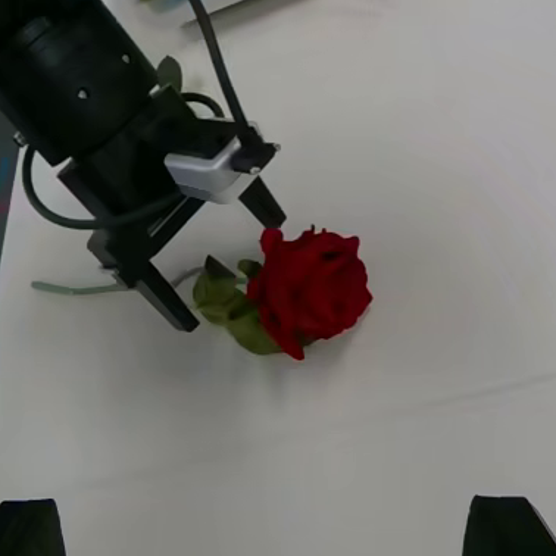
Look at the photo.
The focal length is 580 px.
To pick up the rose near (x=308, y=289), how wide is it across? Answer: 8.1 cm.
How far away does the rose near (x=308, y=289) sit from the point where this was shot? Answer: 35.2 cm.
